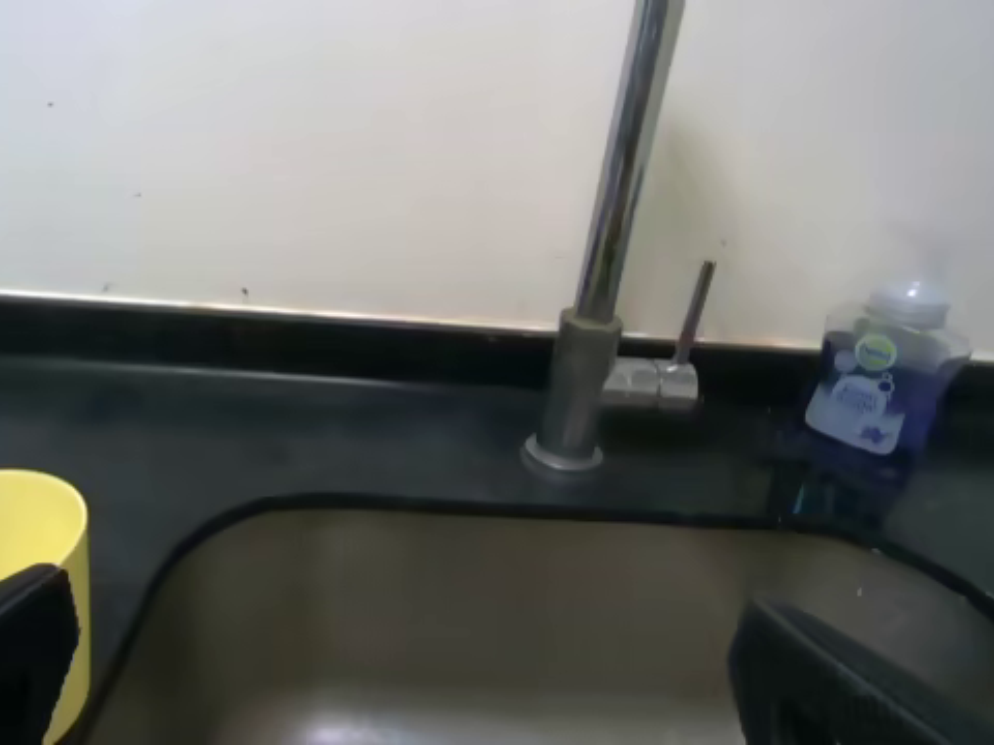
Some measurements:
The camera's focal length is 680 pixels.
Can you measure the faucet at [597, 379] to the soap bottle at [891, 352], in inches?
approximately 7.6 in
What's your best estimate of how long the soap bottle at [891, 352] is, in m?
approximately 0.112 m
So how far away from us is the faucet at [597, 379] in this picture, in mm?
approximately 397 mm
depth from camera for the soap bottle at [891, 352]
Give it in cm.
approximately 42.1 cm
